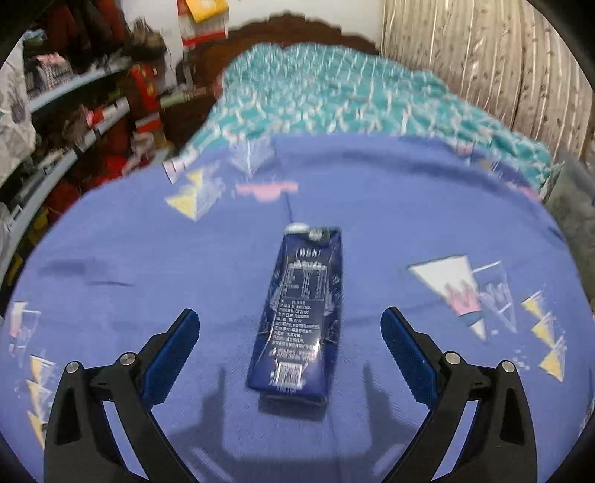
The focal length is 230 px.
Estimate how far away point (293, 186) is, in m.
0.309
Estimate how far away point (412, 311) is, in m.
0.184
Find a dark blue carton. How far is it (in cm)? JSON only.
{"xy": [301, 323], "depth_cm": 12.9}
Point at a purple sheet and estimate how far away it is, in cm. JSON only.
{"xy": [111, 260], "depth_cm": 22.7}
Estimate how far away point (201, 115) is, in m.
1.346
